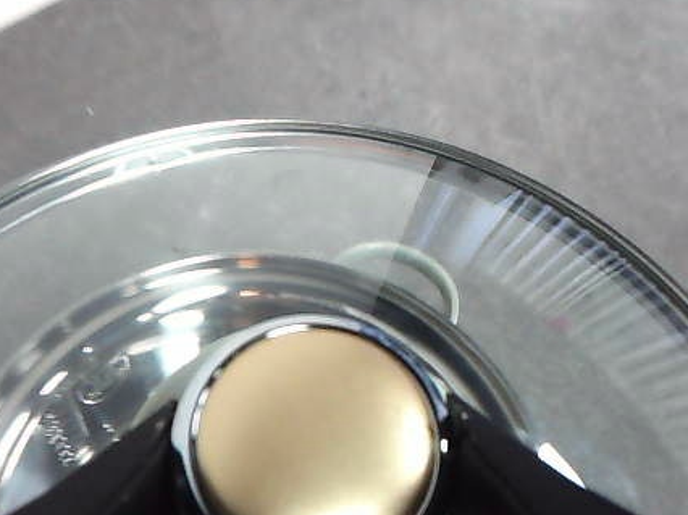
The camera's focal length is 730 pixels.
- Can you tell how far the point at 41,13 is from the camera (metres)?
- 0.675 m
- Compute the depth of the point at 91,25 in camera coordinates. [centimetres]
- 67.2 cm
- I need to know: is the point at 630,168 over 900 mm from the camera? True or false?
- False
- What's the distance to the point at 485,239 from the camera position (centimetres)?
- 23.7 cm
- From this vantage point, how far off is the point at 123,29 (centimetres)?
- 67.1 cm
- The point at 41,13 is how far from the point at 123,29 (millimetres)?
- 80 mm
